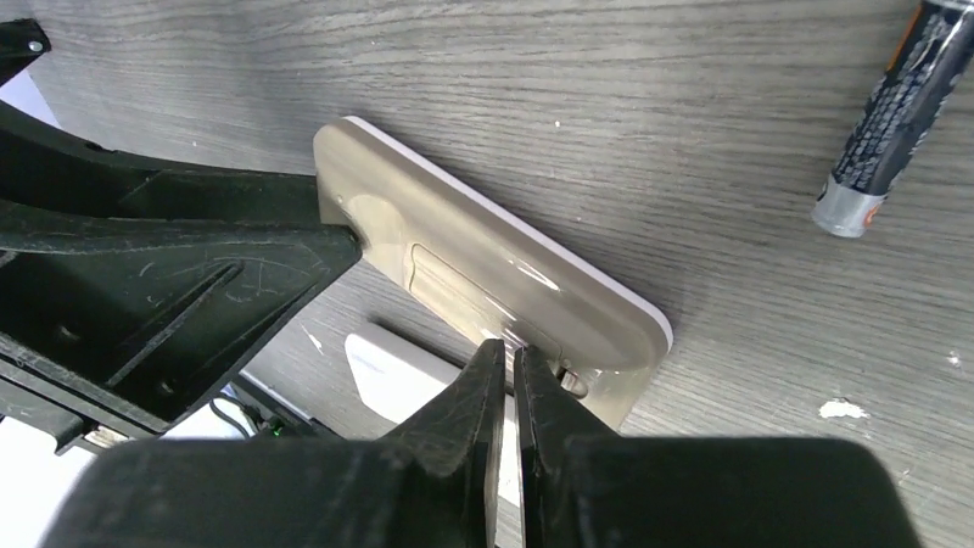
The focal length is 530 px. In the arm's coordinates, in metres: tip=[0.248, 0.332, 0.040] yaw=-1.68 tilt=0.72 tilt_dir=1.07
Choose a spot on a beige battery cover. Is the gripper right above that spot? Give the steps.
Beige battery cover: pixel (499, 280)
Where the gripper would land: (563, 308)
Error right in the picture ≈ -0.008 m
Error up in the picture ≈ 0.018 m
Picture right, in the arm's axes = (cos(yaw), sin(yaw)) = (cos(-1.68), sin(-1.68)) = (-0.109, -0.994)
Picture up, in the arm's axes = (-sin(yaw), cos(yaw)) = (0.994, -0.109)
Move = error right × picture right + error up × picture up = -0.008 × (-0.109, -0.994) + 0.018 × (0.994, -0.109) = (0.019, 0.006) m
Target = tip + move = (0.248, 0.332) + (0.019, 0.006) = (0.267, 0.338) m
Distance to move = √(0.019² + 0.006²) = 0.01992 m
Lined up (within 0.02 m)? 0.01992 < 0.02, so yes
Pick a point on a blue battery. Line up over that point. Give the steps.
Blue battery: pixel (916, 78)
Where the gripper would land: (563, 308)
Error right in the picture ≈ 0.066 m
Error up in the picture ≈ 0.082 m
Picture right, in the arm's axes = (cos(yaw), sin(yaw)) = (cos(-1.68), sin(-1.68)) = (-0.109, -0.994)
Picture up, in the arm's axes = (-sin(yaw), cos(yaw)) = (0.994, -0.109)
Move = error right × picture right + error up × picture up = 0.066 × (-0.109, -0.994) + 0.082 × (0.994, -0.109) = (0.074, -0.075) m
Target = tip + move = (0.248, 0.332) + (0.074, -0.075) = (0.322, 0.257) m
Distance to move = √(0.074² + (-0.075)²) = 0.105 m
Lined up before the move (within 0.02 m)? 0.105 ≥ 0.02, so no
